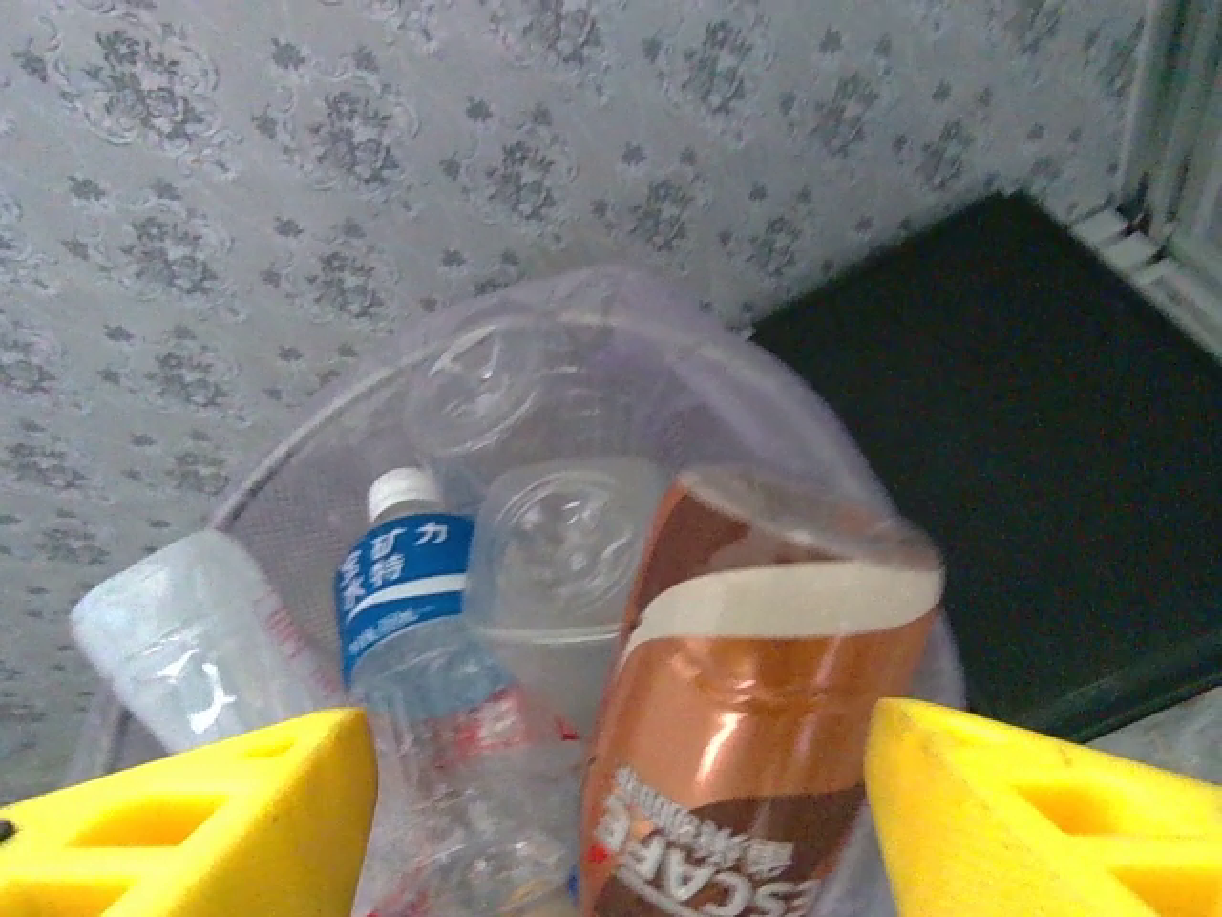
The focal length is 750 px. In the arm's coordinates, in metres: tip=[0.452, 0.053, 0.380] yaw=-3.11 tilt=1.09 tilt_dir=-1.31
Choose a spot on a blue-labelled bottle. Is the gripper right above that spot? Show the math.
Blue-labelled bottle: at (407, 593)
Spot straight below the gripper: (731, 800)
Offset right in the image ≈ -0.114 m
Offset up in the image ≈ 0.078 m
Image right, in the arm's axes = (cos(yaw), sin(yaw)) = (cos(-3.11), sin(-3.11)) = (-1.000, -0.032)
Image up, in the arm's axes = (-sin(yaw), cos(yaw)) = (0.032, -1.000)
Move = offset right · image right + offset up · image up = -0.114 · (-1.000, -0.032) + 0.078 · (0.032, -1.000) = (0.116, -0.074) m
Target = tip + move = (0.452, 0.053) + (0.116, -0.074) = (0.568, -0.021) m
Distance to move = √(0.116² + (-0.074)²) = 0.138 m
Lined up (within 0.02 m)? 0.138 ≥ 0.02, so no
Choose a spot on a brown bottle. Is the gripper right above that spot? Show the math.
Brown bottle: at (764, 765)
Spot straight below the gripper: (731, 800)
Offset right in the image ≈ 0.007 m
Offset up in the image ≈ 0.005 m
Image right, in the arm's axes = (cos(yaw), sin(yaw)) = (cos(-3.11), sin(-3.11)) = (-1.000, -0.032)
Image up, in the arm's axes = (-sin(yaw), cos(yaw)) = (0.032, -1.000)
Move = offset right · image right + offset up · image up = 0.007 · (-1.000, -0.032) + 0.005 · (0.032, -1.000) = (-0.007, -0.005) m
Target = tip + move = (0.452, 0.053) + (-0.007, -0.005) = (0.445, 0.048) m
Distance to move = √((-0.007)² + (-0.005)²) = 0.009 m
Lined up (within 0.02 m)? 0.009 < 0.02, so yes
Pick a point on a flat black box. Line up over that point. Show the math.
Flat black box: at (993, 421)
Spot straight below the gripper: (731, 800)
Offset right in the image ≈ 0.095 m
Offset up in the image ≈ 0.220 m
Image right, in the arm's axes = (cos(yaw), sin(yaw)) = (cos(-3.11), sin(-3.11)) = (-1.000, -0.032)
Image up, in the arm's axes = (-sin(yaw), cos(yaw)) = (0.032, -1.000)
Move = offset right · image right + offset up · image up = 0.095 · (-1.000, -0.032) + 0.220 · (0.032, -1.000) = (-0.088, -0.223) m
Target = tip + move = (0.452, 0.053) + (-0.088, -0.223) = (0.364, -0.170) m
Distance to move = √((-0.088)² + (-0.223)²) = 0.240 m
Already lined up (within 0.02 m)? 0.240 ≥ 0.02, so no
